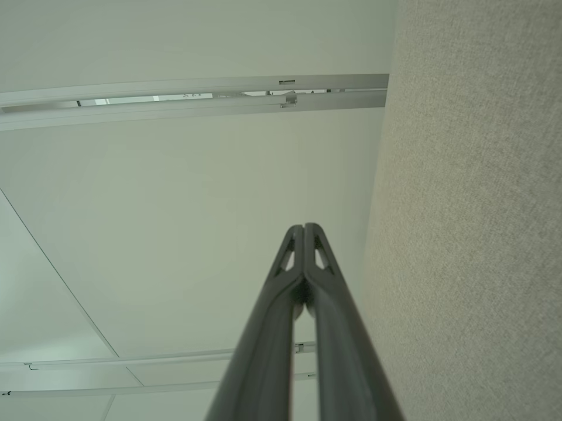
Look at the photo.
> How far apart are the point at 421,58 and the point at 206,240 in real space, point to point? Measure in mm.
Approx. 749mm
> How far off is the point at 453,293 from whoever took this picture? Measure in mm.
Approx. 230mm
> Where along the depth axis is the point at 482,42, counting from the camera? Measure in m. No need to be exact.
Approx. 0.19m
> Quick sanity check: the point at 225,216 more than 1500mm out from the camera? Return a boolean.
False
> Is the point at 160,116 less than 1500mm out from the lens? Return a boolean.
True
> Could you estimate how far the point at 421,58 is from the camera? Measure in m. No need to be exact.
Approx. 0.28m
